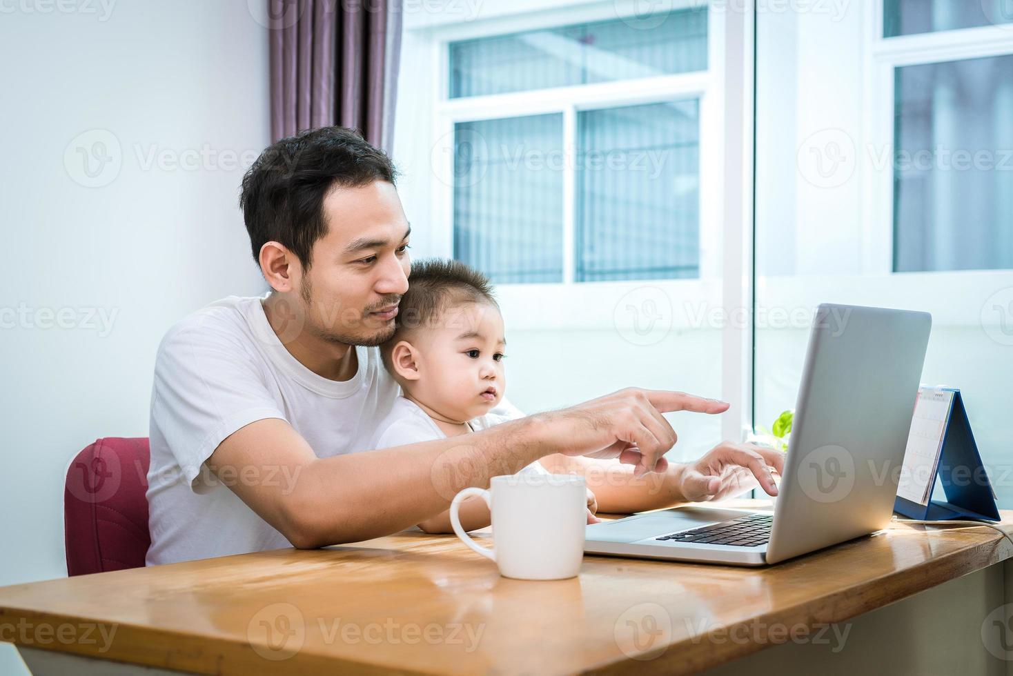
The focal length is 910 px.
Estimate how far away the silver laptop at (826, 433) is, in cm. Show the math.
Opposite edges: (666, 560), (927, 313)
Physical size ~ 37.8 cm
Apparent size = sqrt((927 - 666)**2 + (560 - 313)**2) = 359 px
Distance from the camera = focal length * physical size / apparent size = 910 * 37.8 / 359 = 95.8 cm
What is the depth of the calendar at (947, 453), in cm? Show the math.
Opposite edges: (944, 387), (944, 521)
Physical size ~ 19.1 cm
Apparent size = 521 - 387 = 134 px
Distance from the camera = focal length * physical size / apparent size = 910 * 19.1 / 134 = 129.7 cm
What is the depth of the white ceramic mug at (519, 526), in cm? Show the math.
Opposite edges: (451, 524), (587, 524)
Physical size ~ 12.5 cm
Apparent size = 587 - 451 = 136 px
Distance from the camera = focal length * physical size / apparent size = 910 * 12.5 / 136 = 83.6 cm
